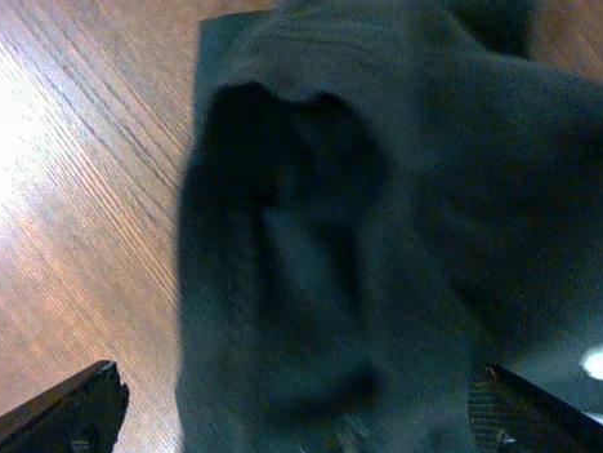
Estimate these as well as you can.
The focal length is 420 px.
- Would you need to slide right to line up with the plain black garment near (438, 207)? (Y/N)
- Y
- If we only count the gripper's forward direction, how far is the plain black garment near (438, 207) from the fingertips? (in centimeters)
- 10.0 centimeters ahead.
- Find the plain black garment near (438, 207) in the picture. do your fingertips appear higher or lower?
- The fingertips are lower in the picture.
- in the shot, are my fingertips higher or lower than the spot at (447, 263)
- In the shot, the fingertips appear lower than the spot at (447, 263).
